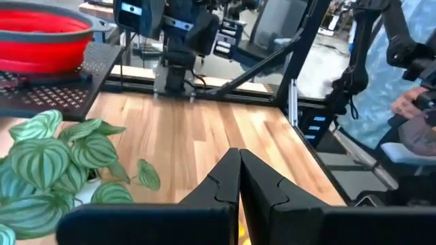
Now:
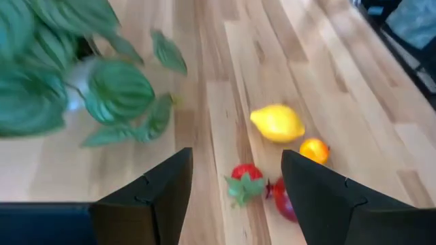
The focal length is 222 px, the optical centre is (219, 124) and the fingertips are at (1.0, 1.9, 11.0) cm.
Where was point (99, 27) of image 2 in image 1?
[105, 162]
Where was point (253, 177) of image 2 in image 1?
out of view
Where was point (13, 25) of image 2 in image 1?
[56, 167]
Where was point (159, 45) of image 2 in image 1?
[141, 171]
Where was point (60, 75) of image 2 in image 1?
[74, 194]
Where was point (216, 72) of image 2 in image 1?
[184, 182]
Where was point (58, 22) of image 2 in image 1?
[82, 162]
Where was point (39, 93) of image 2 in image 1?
[58, 206]
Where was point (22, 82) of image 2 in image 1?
[49, 199]
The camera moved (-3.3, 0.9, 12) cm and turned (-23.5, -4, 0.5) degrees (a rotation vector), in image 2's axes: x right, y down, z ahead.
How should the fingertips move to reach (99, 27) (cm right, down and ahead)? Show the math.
Same point in image 1: (105, 162)
Lens distortion: small
Without the rotation = (105, 162) rotated by (23.5, 4, -0.5) degrees = (123, 71)
Disparity in y = 71 - 27 = 44 px
Pixels from centre = 71 - 124 = -53 px
Depth = (focal length * move down - pixels from centre * move ahead) / disparity = (222 * 0.9 - (-53) * 12) / 44 = (199.8 - (-636)) / 44 = 835.8 / 44 = 19.0 cm
Right of the camera: about -10.4 cm
Down from the camera: about -8.4 cm
Offset = (right, down, depth) - fingertips = (-10.4, -8.4, 19.0) - (1.0, 1.9, 11.0) = (-11.4, -10.3, 8.0) cm
Between the fingers? no
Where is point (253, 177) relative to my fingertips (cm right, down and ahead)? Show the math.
Same point in image 1: out of view, so can't triangulate
Estimated depth: about 21.1 cm
Right of the camera = (x - centre x) * depth / focal length = (253 - 219) * 21.1 / 222 = 3.2 cm
Down from the camera = (y - centre y) * depth / focal length = (177 - 124) * 21.1 / 222 = 5.0 cm
Offset = (right, down, depth) - fingertips = (3.2, 5.0, 21.1) - (1.0, 1.9, 11.0) = (2.2, 3.1, 10.1) cm
Between the fingers? no
